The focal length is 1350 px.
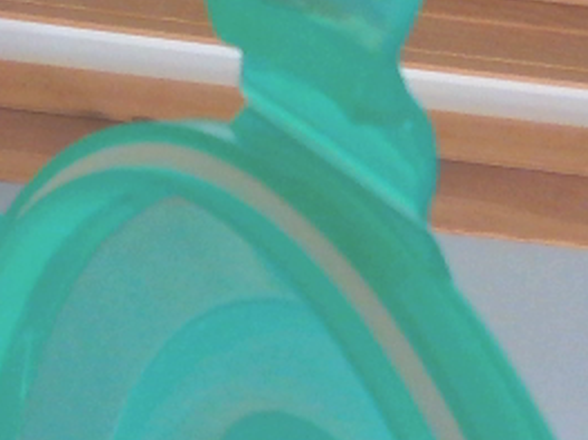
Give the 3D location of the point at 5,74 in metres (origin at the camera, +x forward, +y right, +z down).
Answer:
(1.958, -0.419, -0.211)

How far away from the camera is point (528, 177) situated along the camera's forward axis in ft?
6.686

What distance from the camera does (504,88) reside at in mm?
1807

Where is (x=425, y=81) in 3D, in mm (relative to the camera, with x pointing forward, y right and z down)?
(1821, 177, -186)

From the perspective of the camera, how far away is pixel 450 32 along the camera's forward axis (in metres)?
1.741

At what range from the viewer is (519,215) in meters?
2.032

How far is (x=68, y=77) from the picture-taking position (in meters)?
1.967

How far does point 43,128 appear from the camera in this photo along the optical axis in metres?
1.993

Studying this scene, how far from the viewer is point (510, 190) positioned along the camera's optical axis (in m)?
2.034

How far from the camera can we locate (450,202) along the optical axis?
2029 mm

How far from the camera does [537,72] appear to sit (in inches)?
68.66
